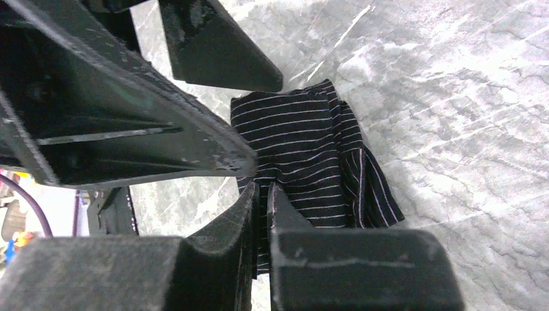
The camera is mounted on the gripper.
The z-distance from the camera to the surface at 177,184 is 28 cm.
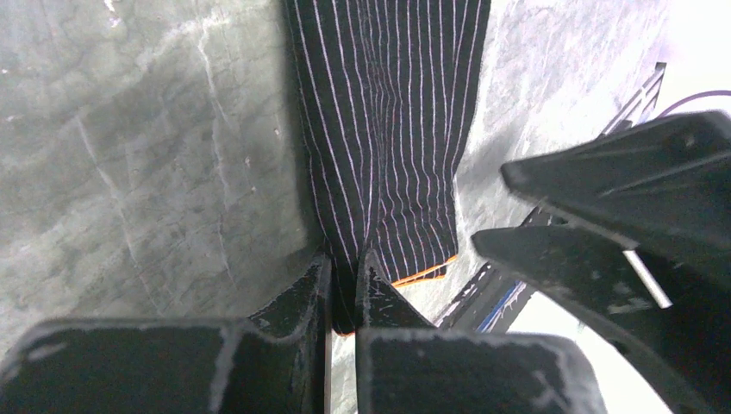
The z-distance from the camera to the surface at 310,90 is 12 cm.
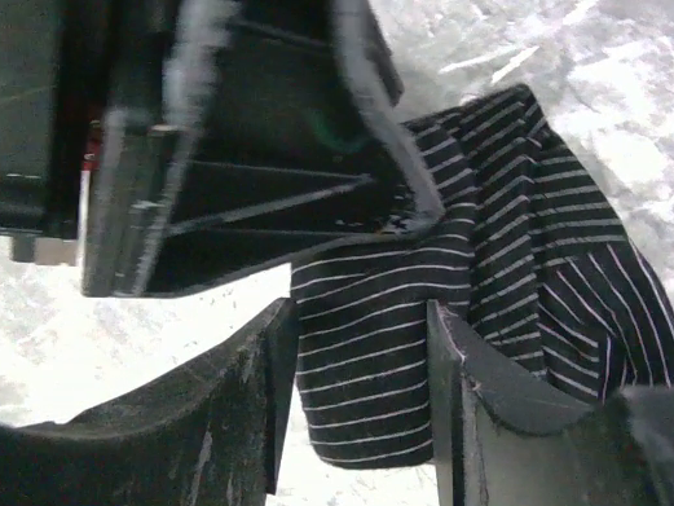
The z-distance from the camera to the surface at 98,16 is 8 cm.
